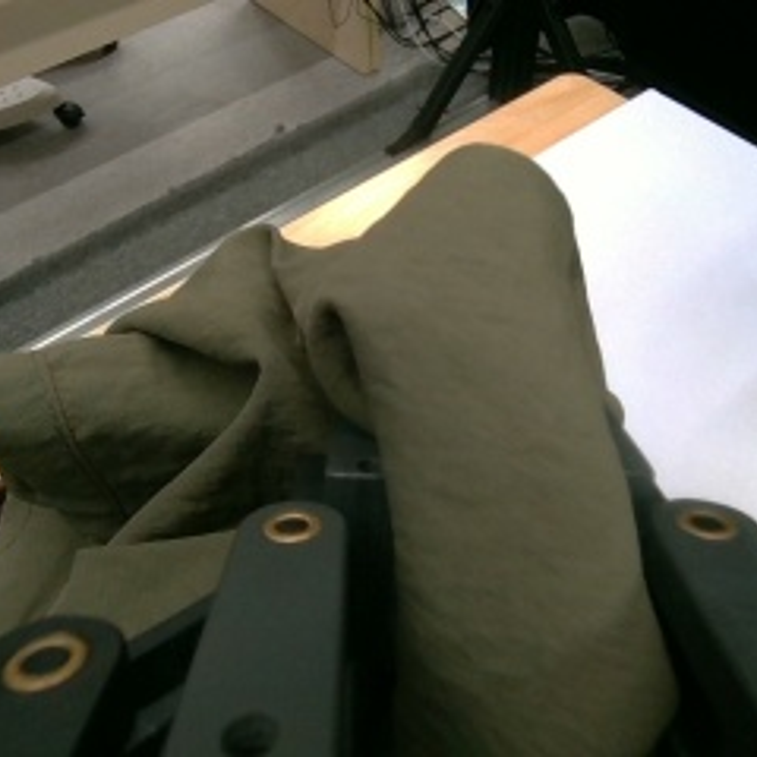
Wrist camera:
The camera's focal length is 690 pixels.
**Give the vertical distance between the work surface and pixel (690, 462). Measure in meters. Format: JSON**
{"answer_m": 0.000}

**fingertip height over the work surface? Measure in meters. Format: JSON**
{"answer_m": 0.329}

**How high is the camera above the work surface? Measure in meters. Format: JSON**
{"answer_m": 0.427}

